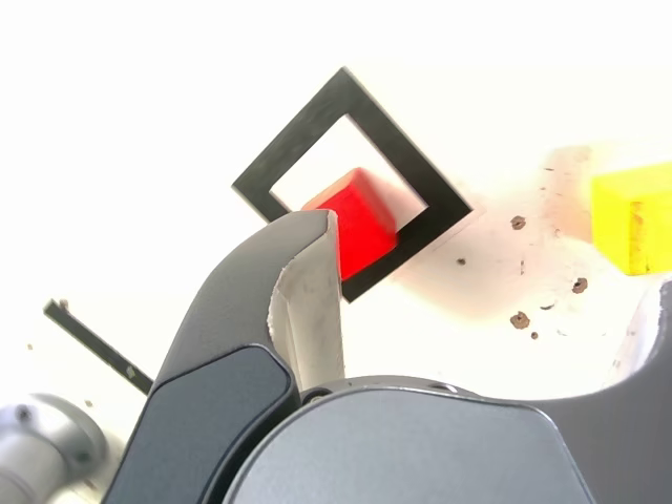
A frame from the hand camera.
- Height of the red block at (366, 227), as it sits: 4 centimeters
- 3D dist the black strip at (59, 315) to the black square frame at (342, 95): 27 centimeters
